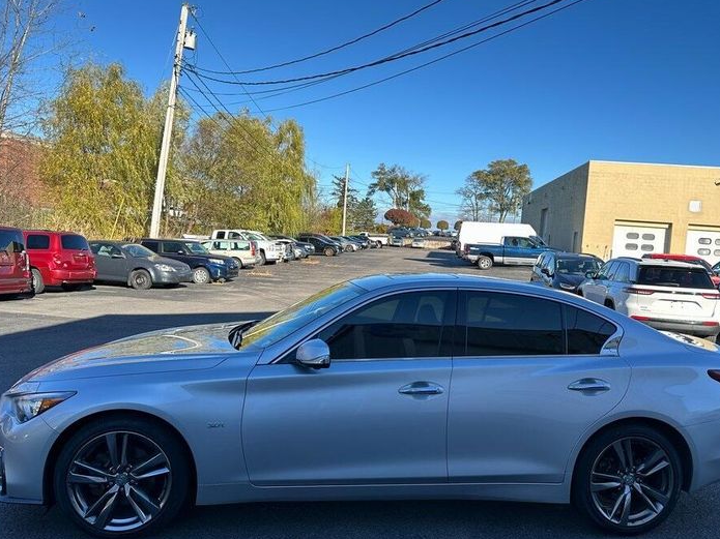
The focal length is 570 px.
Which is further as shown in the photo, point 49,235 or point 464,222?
point 464,222

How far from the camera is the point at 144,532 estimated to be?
10.7ft

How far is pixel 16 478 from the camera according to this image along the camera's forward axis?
10.5ft

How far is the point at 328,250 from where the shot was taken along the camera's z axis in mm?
43669

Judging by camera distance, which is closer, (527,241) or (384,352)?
(384,352)

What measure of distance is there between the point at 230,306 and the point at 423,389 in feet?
38.0

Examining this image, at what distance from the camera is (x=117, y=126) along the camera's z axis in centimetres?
2664

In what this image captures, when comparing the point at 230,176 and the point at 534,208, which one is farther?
the point at 534,208

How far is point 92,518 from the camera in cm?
325

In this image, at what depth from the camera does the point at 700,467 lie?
350 cm

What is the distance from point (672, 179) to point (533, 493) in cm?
3488

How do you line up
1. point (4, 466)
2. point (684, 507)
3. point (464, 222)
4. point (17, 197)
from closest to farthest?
point (4, 466)
point (684, 507)
point (17, 197)
point (464, 222)

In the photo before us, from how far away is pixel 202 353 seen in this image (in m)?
3.50

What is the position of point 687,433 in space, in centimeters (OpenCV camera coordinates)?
(202, 102, 346)

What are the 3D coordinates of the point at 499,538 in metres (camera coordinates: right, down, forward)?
(0.85, 1.63, 3.41)

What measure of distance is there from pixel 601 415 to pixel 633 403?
217 millimetres

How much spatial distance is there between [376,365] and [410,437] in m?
0.46

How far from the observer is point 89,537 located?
3282mm

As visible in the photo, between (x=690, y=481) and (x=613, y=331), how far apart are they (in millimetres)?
1031

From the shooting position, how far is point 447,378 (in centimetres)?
334

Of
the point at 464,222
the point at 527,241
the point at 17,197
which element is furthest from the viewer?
the point at 464,222

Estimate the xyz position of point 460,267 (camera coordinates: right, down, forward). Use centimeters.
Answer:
(627, -13, 3510)

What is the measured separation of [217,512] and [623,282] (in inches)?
359
